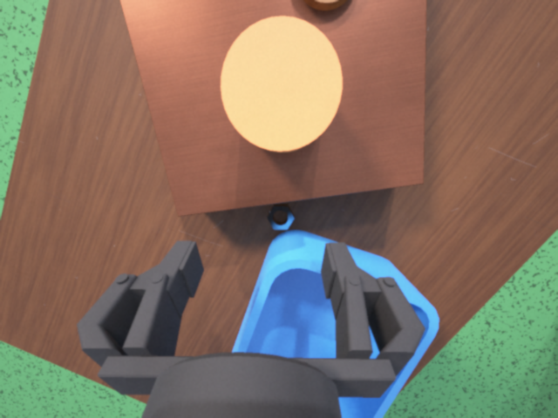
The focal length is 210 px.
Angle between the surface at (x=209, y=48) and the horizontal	0°
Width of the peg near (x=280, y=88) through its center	2.0 inches
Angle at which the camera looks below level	76°
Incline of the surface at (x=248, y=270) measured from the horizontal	0°
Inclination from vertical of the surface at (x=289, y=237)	0°
